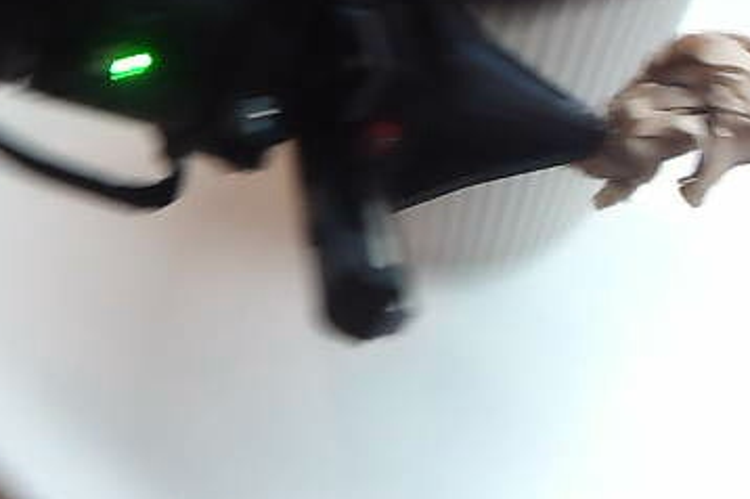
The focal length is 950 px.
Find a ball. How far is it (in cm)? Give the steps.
Location: (704, 110)
Opposite edges: (650, 60), (720, 182)
Span in the image = sqrt((720 - 650)**2 + (182 - 60)**2) = 141 px
Actual span ~ 4.0 cm
Distance = focal length * actual span / span in the image = 950 * 4.0 / 141 = 27.0 cm
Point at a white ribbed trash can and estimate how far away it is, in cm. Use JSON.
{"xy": [583, 9], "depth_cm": 34.6}
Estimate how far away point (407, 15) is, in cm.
24.4
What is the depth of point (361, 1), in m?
0.23
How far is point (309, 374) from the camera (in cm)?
48.6
